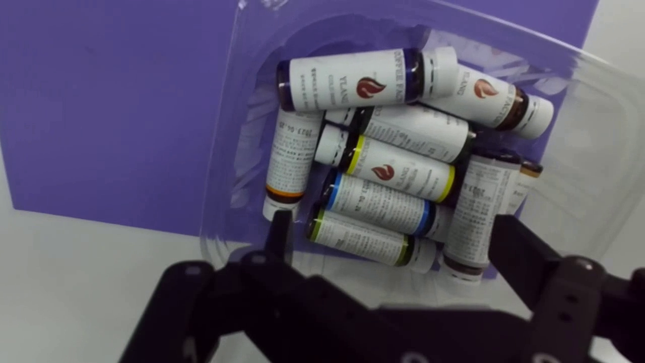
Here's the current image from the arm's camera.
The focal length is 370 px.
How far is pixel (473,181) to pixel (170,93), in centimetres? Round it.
Roughly 18cm.
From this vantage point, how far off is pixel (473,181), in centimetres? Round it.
It's about 19cm away.
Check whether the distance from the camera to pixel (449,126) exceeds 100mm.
yes
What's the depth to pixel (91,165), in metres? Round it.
Pixel (91,165) sits about 0.24m away.
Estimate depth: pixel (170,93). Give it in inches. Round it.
8in or so.
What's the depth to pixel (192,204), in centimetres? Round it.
Close to 24cm.
